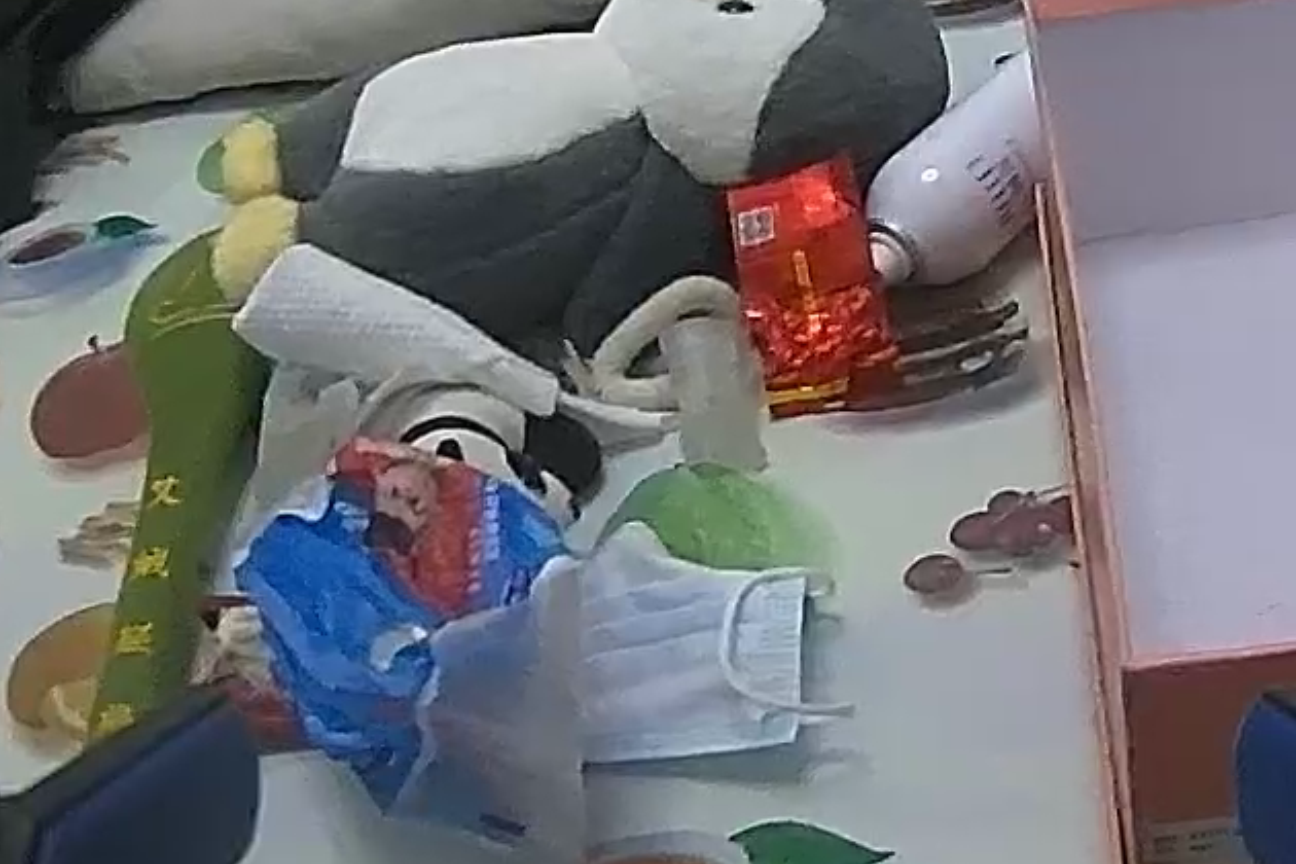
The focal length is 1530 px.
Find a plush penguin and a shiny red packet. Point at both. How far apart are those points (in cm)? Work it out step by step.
Plush penguin: at (523, 182), depth ≈ 60.5 cm
Shiny red packet: at (821, 332), depth ≈ 59.3 cm
Difference across the image ≈ 13.3 cm
Depth difference = 60.5 - 59.3 = 1.2 cm
Straight-line distance = √(difference across the image² + depth difference²) = √(13.3² + 1.2²) = 13.4 cm
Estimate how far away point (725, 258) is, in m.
0.642
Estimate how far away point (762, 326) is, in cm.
60.6
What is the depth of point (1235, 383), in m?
0.547
